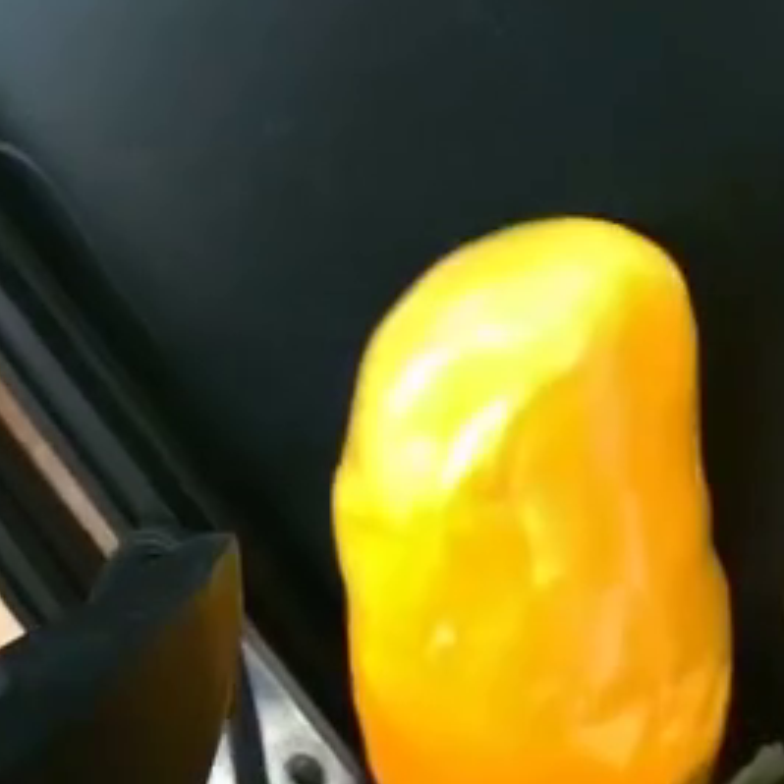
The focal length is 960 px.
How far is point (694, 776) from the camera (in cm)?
14.5
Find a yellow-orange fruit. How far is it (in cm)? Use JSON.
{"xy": [534, 555], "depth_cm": 13.4}
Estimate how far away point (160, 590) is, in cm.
8.8
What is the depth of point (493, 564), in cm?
13.6
